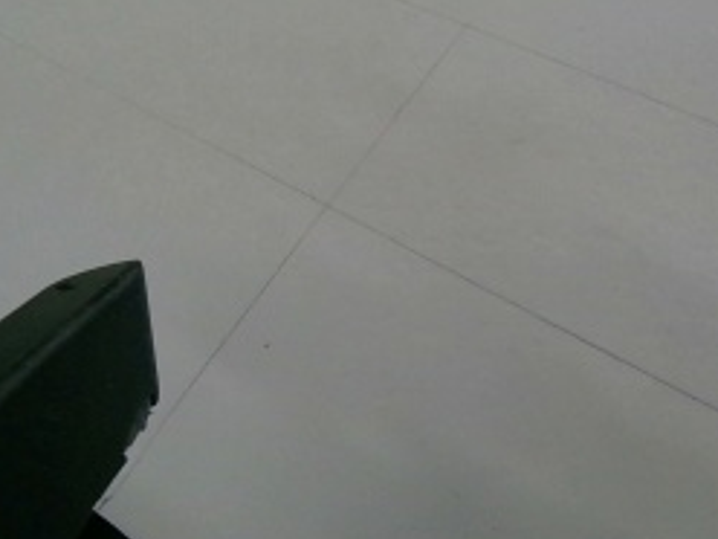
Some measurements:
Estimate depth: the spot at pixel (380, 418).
17.3 centimetres

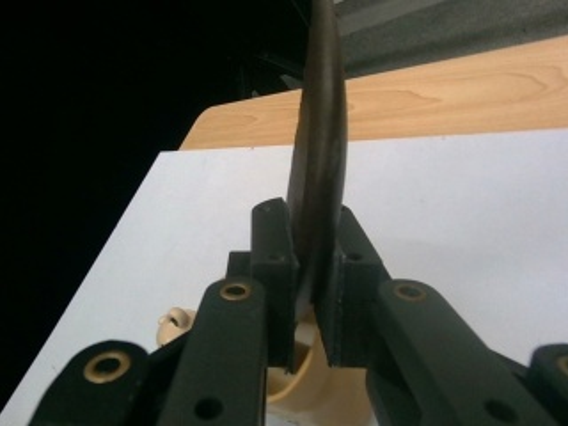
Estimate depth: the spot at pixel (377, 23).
154.4 centimetres

